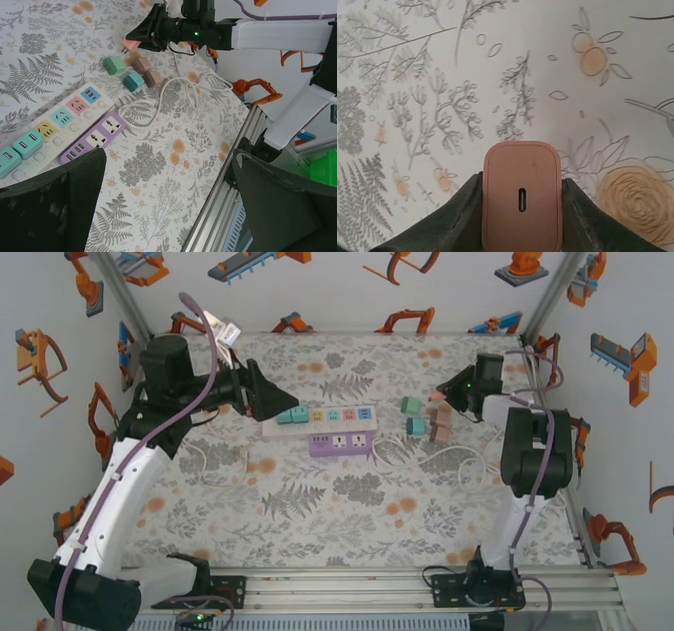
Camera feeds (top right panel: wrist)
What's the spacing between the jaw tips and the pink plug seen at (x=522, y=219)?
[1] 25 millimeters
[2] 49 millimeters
[1] 25 millimeters
